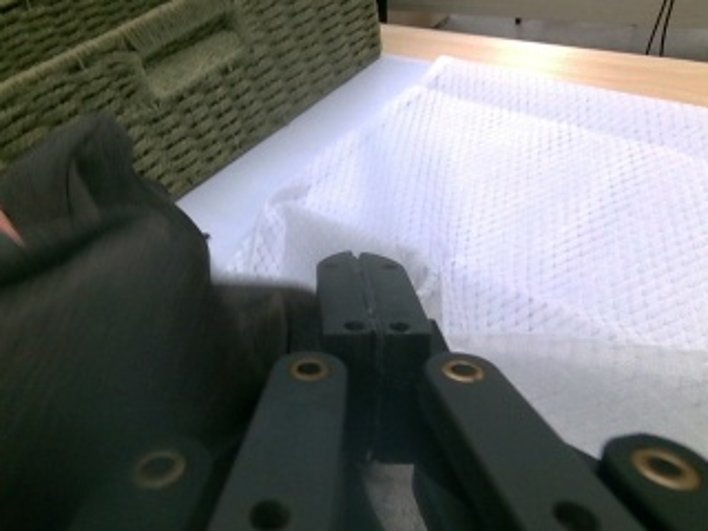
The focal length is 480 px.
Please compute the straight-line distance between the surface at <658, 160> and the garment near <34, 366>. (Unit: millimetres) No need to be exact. 328
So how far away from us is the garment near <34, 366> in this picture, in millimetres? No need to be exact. 65
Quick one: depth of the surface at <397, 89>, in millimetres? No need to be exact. 412
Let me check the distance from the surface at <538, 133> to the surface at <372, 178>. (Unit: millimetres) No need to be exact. 114
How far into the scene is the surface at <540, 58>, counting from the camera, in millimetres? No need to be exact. 429
